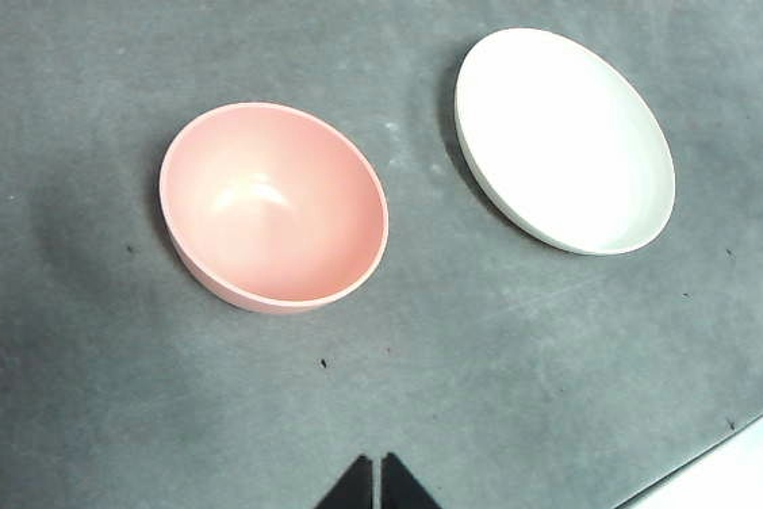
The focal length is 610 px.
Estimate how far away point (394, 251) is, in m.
0.405
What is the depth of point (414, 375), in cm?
37.9
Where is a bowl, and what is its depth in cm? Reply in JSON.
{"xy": [273, 202], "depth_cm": 37.1}
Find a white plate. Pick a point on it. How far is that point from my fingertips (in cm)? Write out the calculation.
Where the fingertips would meet: at (383, 473), depth ≈ 12.3 cm
White plate: at (564, 145), depth ≈ 49.6 cm
Forward = object depth - fingertip depth = 49.6 - 12.3 = 37.3 cm
Right of the fingertips ≈ 14.9 cm
Down from the fingertips ≈ -17.5 cm
Total distance = √(forward² + right² + down²) = √(37.3² + 14.9² + (-17.5)²) = 43.8 cm
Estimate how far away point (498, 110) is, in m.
0.481
